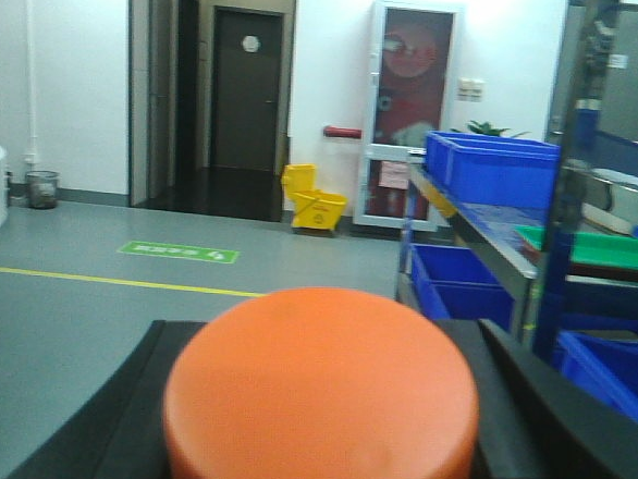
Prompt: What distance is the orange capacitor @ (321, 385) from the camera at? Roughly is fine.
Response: The depth is 8 cm.

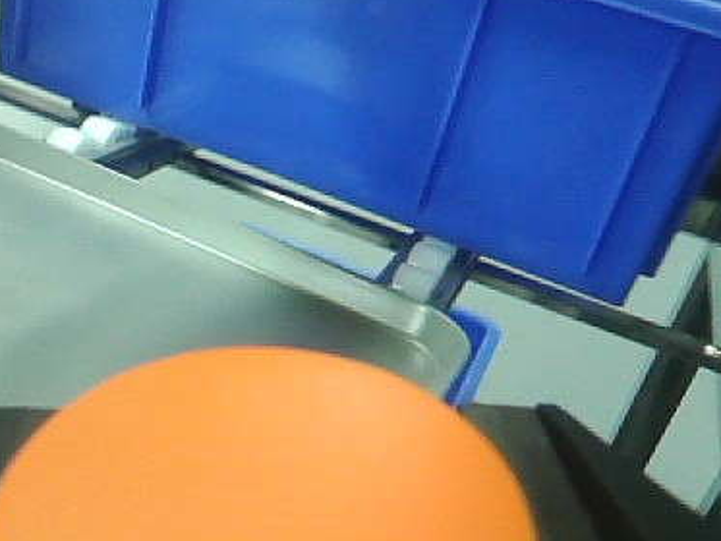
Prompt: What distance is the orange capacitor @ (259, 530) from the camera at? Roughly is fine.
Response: The depth is 8 cm.

